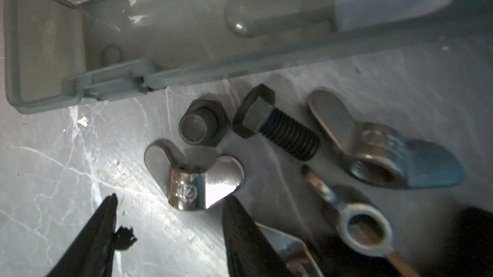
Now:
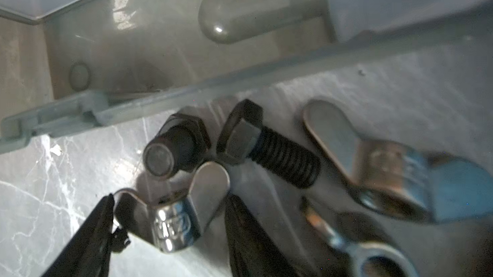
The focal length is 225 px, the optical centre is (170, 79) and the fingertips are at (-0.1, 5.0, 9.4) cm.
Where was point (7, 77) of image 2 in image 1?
[41, 54]
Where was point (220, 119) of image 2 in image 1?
[235, 102]
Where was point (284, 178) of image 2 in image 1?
[288, 151]
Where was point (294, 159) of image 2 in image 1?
[298, 134]
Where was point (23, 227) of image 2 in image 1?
[45, 190]
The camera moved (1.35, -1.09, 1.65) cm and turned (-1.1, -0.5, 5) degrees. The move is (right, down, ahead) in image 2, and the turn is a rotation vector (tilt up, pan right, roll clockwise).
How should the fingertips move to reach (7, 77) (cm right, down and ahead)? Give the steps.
Match in image 1: (41, 54)
Lens distortion: small
With the camera's turn undone = (41, 54) rotated by (1.1, 0.5, -5) degrees = (41, 61)
Shift in x = 41 - 7 = 34 px
Pixels from centre = 41 - 170 = -129 px
Depth = (focal length * move right - pixels from centre * move ahead) / shift = (225 * 1.35 - (-129) * 1.65) / 34 = (303.75 - (-212.85)) / 34 = 516.6 / 34 = 15.2 cm
Right of the camera = (x - centre x) * depth / focal length = (7 - 170) * 15.2 / 225 = -11.0 cm
Down from the camera = (y - centre y) * depth / focal length = (77 - 79) * 15.2 / 225 = -0.1 cm
Offset = (right, down, depth) - fingertips = (-11.0, -0.1, 15.2) - (-0.1, 5.0, 9.4) = (-10.9, -5.1, 5.8) cm
Is that point where the fingertips would close? no
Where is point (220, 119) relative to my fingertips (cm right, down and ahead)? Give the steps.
Match in image 1: (235, 102)
Lens distortion: small
With the camera's turn undone = (235, 102) rotated by (1.1, 0.5, -5) degrees = (239, 92)
Shift in y = 92 - 119 = -27 px
Pixels from centre = 92 - 79 = 13 px
Depth = (focal length * move down - pixels from centre * move ahead) / shift = (225 * (-1.09) - 13 * 1.65) / (-27) = (-245.25 - 21.45) / (-27) = -266.7 / (-27) = 9.9 cm
Right of the camera = (x - centre x) * depth / focal length = (220 - 170) * 9.9 / 225 = 2.2 cm
Down from the camera = (y - centre y) * depth / focal length = (119 - 79) * 9.9 / 225 = 1.8 cm
Offset = (right, down, depth) - fingertips = (2.2, 1.8, 9.9) - (-0.1, 5.0, 9.4) = (2.3, -3.2, 0.5) cm
Is that point where the fingertips would close? no
